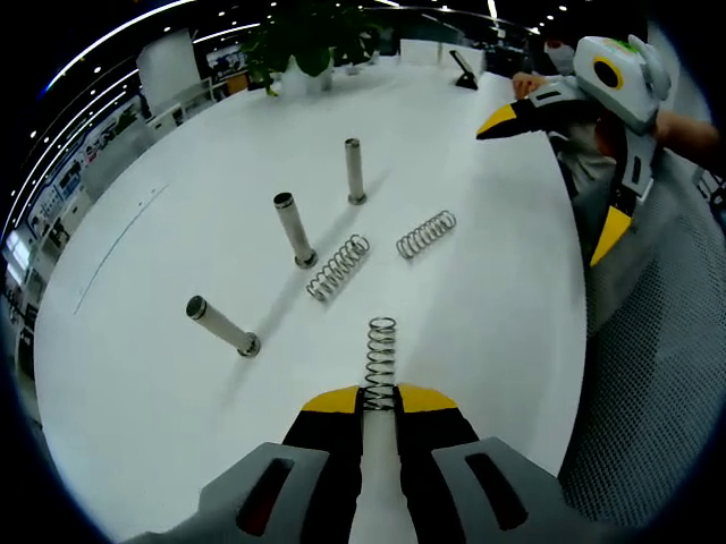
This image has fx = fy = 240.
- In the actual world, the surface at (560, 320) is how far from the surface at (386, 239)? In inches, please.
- 6 in
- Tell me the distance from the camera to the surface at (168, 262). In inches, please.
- 7 in
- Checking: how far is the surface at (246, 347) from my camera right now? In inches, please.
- 5 in
